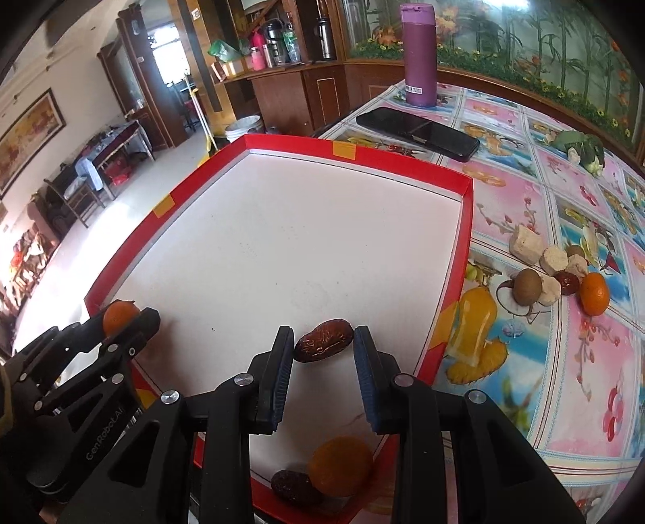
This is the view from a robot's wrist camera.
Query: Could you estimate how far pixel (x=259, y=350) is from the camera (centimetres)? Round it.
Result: It's 14 cm away.
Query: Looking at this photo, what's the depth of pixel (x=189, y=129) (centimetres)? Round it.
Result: Around 291 cm.
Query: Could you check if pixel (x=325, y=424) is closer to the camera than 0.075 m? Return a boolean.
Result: False
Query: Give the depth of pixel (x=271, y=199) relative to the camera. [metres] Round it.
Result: I'd estimate 0.22 m.
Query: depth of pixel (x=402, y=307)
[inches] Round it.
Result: 6 in, roughly.
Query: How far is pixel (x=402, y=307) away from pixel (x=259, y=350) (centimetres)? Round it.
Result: I'd say 9 cm.
